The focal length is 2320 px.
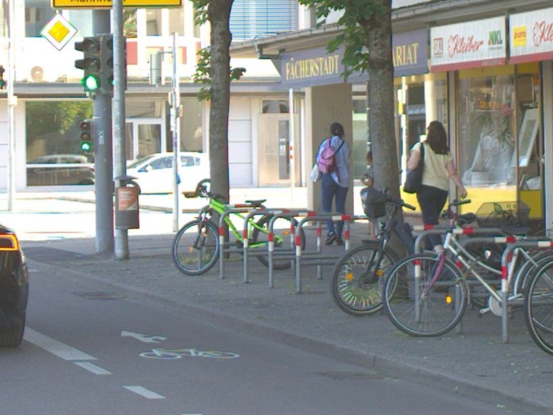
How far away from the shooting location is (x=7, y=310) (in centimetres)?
1744

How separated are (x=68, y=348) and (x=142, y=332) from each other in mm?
1718

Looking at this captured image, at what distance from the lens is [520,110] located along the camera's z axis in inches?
1293

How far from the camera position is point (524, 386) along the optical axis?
1534 cm

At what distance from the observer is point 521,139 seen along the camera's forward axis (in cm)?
3253

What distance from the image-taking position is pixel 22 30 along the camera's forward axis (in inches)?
3078

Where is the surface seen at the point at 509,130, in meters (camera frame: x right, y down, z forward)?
(3.29, -1.08, 32.96)

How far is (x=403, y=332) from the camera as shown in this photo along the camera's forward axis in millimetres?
19460

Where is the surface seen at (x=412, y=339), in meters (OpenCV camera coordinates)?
(1.10, 1.06, 18.88)

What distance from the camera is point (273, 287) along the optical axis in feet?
81.8

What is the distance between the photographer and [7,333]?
57.9 feet

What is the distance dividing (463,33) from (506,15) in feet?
3.79

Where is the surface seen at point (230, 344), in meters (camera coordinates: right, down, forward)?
(-0.39, 1.14, 19.48)

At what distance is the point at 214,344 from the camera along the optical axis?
765 inches
